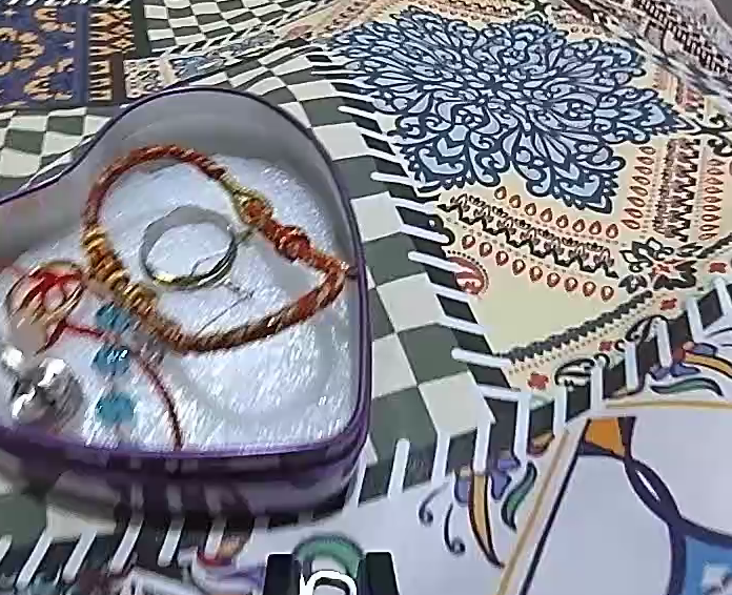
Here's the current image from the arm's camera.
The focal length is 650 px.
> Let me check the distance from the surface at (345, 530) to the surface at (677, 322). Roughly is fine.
Around 93 millimetres.
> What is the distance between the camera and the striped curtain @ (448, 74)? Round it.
This photo doesn't show any striped curtain.
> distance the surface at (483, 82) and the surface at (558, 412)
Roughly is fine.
Around 142 millimetres.
